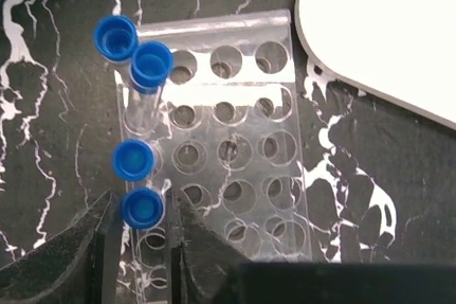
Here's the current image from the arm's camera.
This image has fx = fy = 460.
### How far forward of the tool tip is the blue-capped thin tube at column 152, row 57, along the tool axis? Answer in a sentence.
Measured along the approach axis, the fingertips are short of the blue-capped thin tube at column 152, row 57 by 2.9 centimeters.

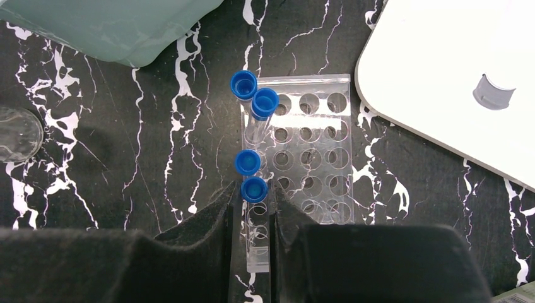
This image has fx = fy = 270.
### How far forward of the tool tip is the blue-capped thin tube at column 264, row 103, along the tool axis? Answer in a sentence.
Measured along the approach axis, the fingertips are short of the blue-capped thin tube at column 264, row 103 by 2.9 centimeters.

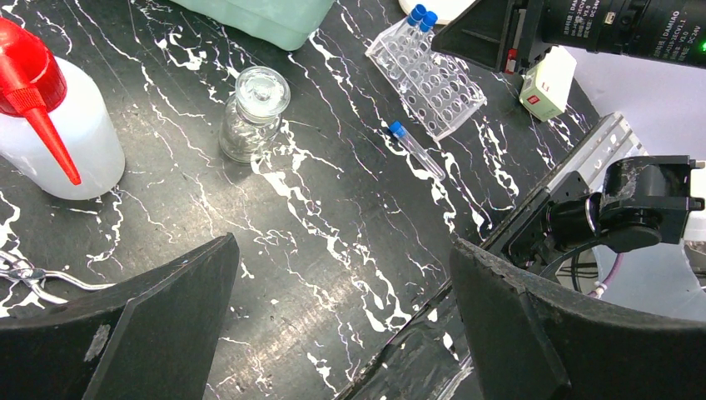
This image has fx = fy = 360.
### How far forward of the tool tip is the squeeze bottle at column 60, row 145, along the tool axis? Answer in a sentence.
Measured along the approach axis, the fingertips are short of the squeeze bottle at column 60, row 145 by 3.4 centimeters.

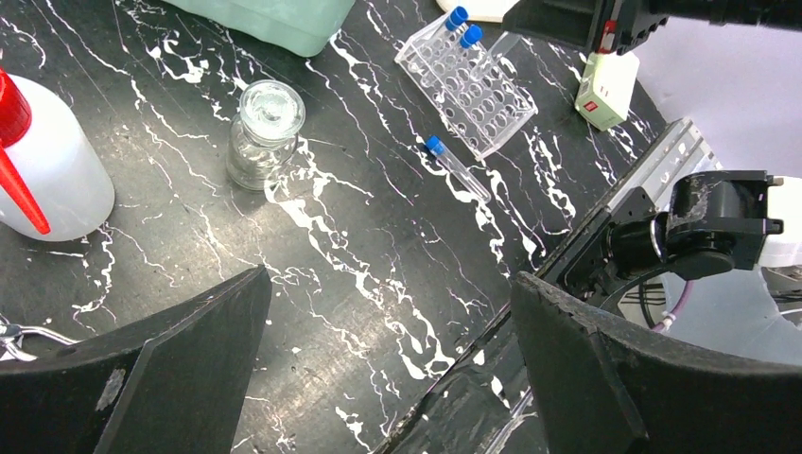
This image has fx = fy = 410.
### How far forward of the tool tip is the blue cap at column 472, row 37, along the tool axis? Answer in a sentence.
Measured along the approach axis, the fingertips are short of the blue cap at column 472, row 37 by 25.6 centimeters.

